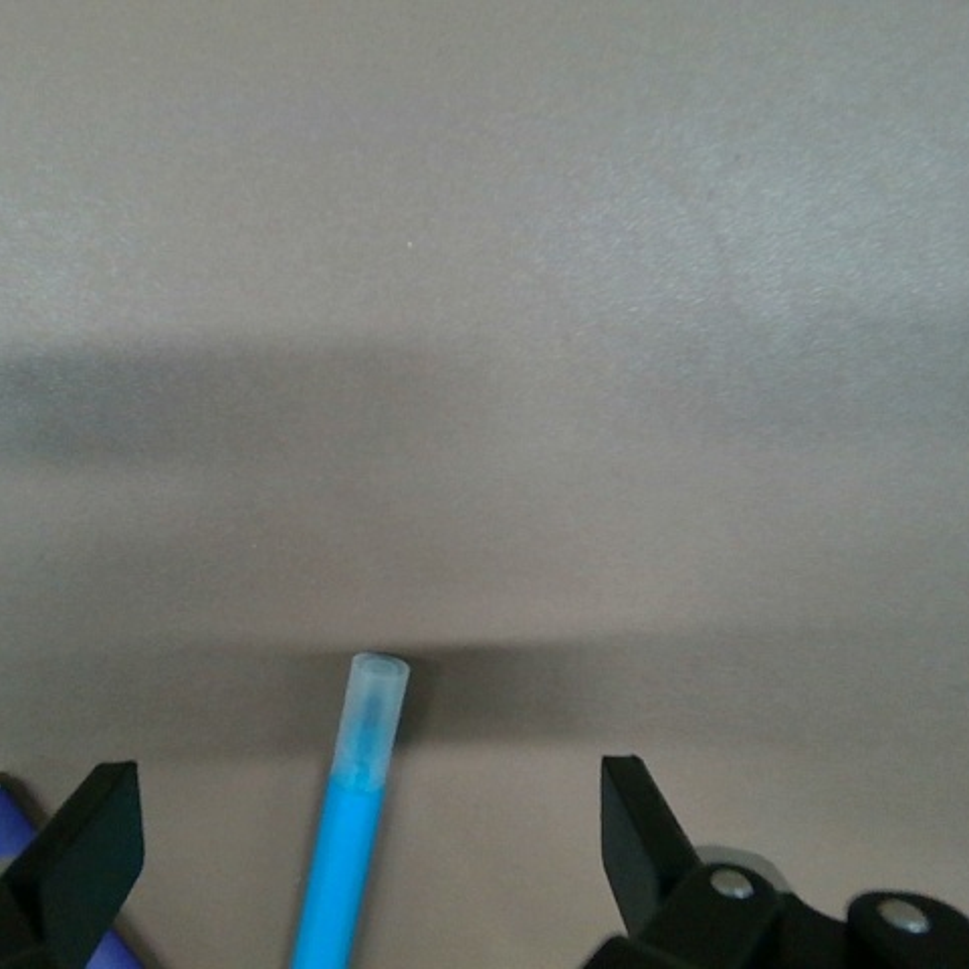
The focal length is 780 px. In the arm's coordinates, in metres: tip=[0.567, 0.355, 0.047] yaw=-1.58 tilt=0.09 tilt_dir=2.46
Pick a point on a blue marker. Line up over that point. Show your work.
Blue marker: pixel (374, 687)
Where the gripper would land: (389, 682)
Gap right in the picture ~ -0.004 m
Gap up in the picture ~ -0.001 m
Picture right, in the arm's axes = (cos(yaw), sin(yaw)) = (cos(-1.58), sin(-1.58)) = (-0.009, -1.000)
Picture up, in the arm's axes = (-sin(yaw), cos(yaw)) = (1.000, -0.009)
Move = gap right * picture right + gap up * picture up = -0.004 * (-0.009, -1.000) + (-0.001) * (1.000, -0.009) = (-0.001, 0.004) m
Goal = tip + move = (0.567, 0.355) + (-0.001, 0.004) = (0.566, 0.359) m
Distance to move = sqrt((-0.001)**2 + 0.004**2) = 0.004 m
Lined up before the move (within 0.02 m)? 0.004 < 0.02, so yes
